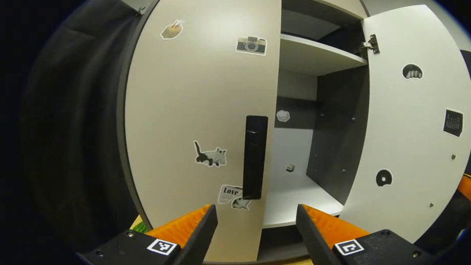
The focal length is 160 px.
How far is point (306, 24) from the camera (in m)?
0.36
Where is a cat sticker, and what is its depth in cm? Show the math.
Location: (211, 158)
Endpoints: (196, 151), (226, 160)
Span in pixels = √((226 − 196)² + (160 − 151)²) = 31 px
Actual span ≈ 5.0 cm
Depth = focal length × actual span ÷ span in pixels = 160 × 5.0 ÷ 31 = 25.8 cm
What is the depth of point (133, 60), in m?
0.18
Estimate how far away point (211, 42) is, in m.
0.21
